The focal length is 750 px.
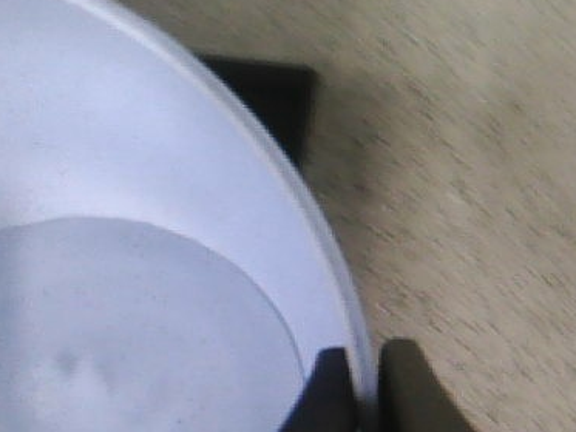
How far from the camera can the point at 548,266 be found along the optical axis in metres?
0.310

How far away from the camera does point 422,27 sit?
0.356 meters

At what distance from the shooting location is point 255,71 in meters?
0.367

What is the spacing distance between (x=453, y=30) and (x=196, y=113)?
0.811 feet

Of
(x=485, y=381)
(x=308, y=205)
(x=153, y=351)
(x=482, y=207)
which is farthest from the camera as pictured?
(x=482, y=207)

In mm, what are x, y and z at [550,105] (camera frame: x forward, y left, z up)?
(330, -118, 50)

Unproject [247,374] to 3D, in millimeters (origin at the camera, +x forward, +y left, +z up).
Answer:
(151, 8, -31)

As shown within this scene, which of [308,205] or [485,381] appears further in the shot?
[485,381]

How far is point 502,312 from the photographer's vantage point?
0.309 metres

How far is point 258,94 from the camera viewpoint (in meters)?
0.364

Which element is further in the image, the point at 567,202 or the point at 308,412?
the point at 567,202

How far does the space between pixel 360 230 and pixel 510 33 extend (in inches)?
4.60

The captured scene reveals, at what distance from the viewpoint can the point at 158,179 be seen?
151mm

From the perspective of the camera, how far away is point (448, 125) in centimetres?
34.0

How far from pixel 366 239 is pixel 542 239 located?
0.077 metres

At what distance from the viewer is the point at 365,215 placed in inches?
13.33

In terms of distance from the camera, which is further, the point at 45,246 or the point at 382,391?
the point at 45,246

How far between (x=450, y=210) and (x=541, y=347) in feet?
0.230

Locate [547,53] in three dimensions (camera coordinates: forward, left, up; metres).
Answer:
(0.337, -0.119, 0.075)

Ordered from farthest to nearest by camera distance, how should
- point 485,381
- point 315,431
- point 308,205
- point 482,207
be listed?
point 482,207 → point 485,381 → point 308,205 → point 315,431

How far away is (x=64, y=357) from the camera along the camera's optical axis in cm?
15.9

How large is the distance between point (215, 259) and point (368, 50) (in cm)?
23.0

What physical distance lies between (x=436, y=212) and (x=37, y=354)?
0.207m
